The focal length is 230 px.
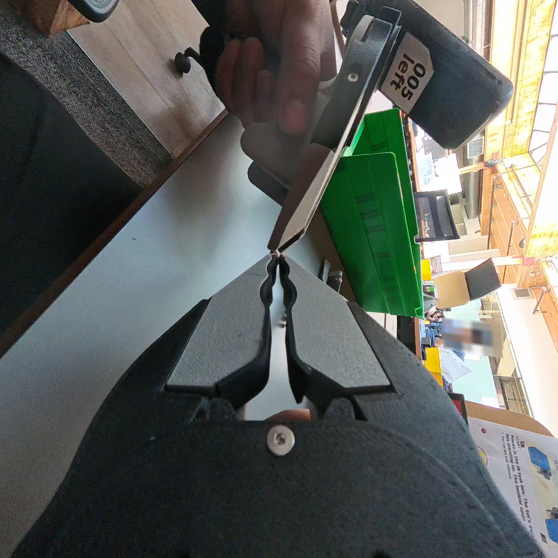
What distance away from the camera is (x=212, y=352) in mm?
73

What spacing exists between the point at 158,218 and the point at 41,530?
0.12m

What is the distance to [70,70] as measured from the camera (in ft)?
2.43

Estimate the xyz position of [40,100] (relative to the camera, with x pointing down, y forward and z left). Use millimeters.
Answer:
(-185, 243, 247)

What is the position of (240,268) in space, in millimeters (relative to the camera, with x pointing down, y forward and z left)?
(-8, 186, 30)

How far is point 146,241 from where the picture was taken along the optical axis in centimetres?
12.7

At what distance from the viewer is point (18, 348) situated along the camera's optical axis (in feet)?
0.28

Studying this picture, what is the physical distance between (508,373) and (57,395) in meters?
6.45

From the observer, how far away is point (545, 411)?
4.12m

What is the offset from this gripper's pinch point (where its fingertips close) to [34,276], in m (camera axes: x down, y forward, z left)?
(0.012, 0.044, 0.205)

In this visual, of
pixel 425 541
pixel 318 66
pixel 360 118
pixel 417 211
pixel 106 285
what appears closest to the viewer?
pixel 425 541

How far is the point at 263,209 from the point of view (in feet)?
0.72

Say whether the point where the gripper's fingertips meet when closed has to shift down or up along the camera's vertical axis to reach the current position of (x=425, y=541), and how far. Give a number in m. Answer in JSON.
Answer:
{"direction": "down", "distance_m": 0.056}

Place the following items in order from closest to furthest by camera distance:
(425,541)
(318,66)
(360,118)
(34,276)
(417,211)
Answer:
(425,541)
(318,66)
(360,118)
(34,276)
(417,211)

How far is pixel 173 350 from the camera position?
0.07m

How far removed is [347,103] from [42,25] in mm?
1103

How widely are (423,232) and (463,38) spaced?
424.1 centimetres

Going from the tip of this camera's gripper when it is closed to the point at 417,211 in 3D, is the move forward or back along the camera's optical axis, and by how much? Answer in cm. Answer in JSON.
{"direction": "forward", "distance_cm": 143.8}

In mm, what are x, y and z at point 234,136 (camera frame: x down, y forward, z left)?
(-119, 195, 37)

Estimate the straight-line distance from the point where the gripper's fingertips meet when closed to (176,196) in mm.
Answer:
73

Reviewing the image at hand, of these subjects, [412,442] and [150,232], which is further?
[150,232]

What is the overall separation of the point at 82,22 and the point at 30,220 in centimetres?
105.1

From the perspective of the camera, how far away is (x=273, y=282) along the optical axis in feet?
0.42

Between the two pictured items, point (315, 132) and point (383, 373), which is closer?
point (383, 373)

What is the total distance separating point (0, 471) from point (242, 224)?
6.73 inches

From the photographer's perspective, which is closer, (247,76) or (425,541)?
(425,541)

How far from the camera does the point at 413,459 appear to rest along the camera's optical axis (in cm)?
4.7
